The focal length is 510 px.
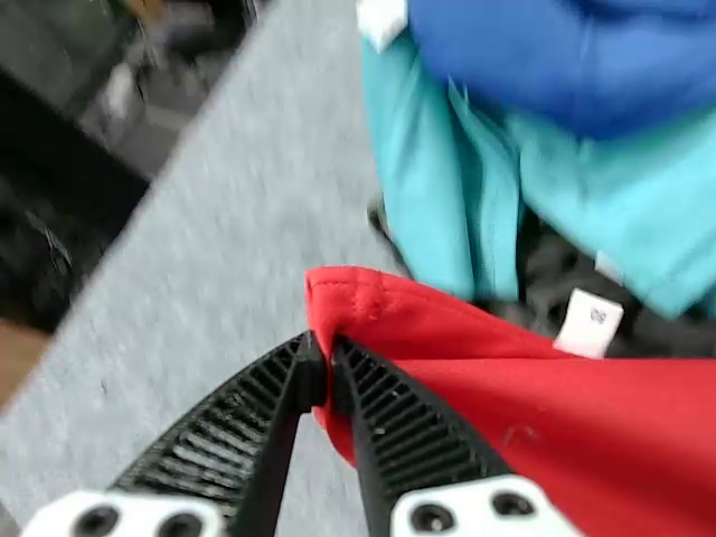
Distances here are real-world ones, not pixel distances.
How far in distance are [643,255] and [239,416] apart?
166 mm

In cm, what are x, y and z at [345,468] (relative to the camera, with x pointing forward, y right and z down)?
(25.2, 0.0, 10.2)

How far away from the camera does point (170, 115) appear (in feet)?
5.53

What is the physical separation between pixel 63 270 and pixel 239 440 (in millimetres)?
1611

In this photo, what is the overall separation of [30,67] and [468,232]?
7.928ft

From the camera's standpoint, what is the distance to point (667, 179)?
0.637 ft

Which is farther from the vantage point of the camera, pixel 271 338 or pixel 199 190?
pixel 199 190

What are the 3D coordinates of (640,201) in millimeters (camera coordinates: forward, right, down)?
(197, 114, -23)

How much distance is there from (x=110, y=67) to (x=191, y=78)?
62.8 cm

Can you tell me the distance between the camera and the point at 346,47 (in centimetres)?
38.3

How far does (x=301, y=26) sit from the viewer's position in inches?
16.89

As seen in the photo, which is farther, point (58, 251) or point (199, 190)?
point (58, 251)

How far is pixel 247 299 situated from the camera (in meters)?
0.33

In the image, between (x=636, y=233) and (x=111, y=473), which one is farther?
(x=111, y=473)

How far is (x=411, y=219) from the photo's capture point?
24.2 cm

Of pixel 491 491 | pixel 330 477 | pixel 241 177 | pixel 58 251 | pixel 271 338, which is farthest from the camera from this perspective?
pixel 58 251

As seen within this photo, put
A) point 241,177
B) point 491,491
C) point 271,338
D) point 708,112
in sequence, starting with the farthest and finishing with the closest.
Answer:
point 241,177, point 271,338, point 708,112, point 491,491

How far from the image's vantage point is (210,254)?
37.3 cm

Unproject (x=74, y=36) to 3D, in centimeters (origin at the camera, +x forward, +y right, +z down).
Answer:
(206.6, -109.4, -91.5)

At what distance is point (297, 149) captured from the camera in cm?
36.8

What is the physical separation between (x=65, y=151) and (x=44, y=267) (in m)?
0.49

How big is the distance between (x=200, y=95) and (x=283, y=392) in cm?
169.2

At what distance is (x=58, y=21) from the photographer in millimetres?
2017
